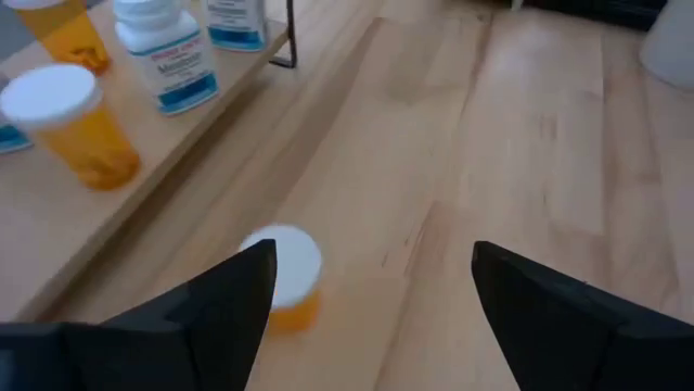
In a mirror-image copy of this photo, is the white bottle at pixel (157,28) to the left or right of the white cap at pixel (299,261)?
right

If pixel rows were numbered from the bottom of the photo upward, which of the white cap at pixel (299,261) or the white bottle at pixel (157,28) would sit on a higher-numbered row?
the white bottle

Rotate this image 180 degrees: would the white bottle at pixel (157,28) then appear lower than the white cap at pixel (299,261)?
yes

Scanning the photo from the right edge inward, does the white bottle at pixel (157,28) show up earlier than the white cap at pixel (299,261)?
no

